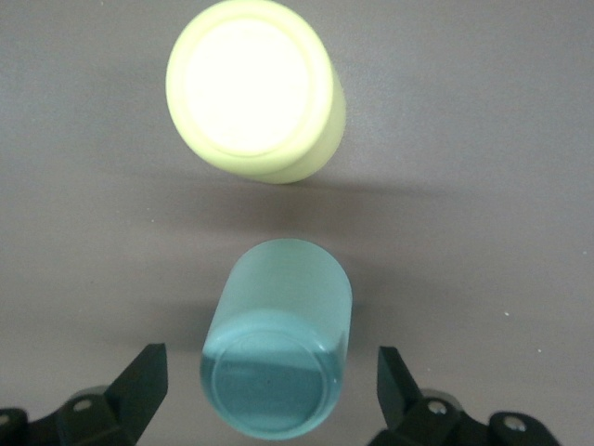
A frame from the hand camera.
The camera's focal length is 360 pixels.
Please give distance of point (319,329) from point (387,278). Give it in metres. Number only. 0.087
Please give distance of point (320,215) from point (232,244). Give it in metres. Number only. 0.055
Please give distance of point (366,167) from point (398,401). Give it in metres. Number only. 0.122
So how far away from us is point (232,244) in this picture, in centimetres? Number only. 21.3
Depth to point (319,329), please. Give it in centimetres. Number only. 13.7
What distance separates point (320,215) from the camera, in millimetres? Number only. 207
